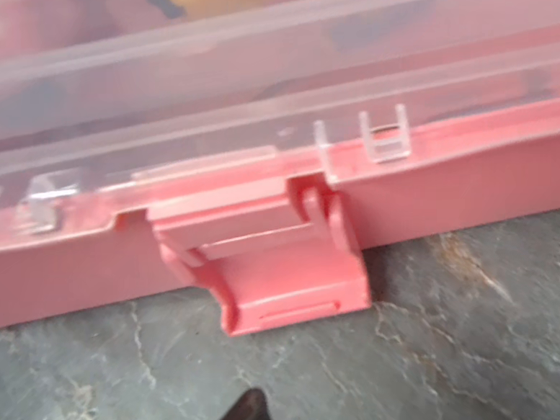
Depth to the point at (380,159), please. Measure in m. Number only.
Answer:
0.108
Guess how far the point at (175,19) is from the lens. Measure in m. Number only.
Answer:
0.103
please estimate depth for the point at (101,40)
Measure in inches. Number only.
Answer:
4.3
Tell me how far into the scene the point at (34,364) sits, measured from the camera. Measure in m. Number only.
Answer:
0.204
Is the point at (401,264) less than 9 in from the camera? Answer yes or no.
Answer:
yes
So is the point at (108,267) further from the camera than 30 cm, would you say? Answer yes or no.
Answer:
no
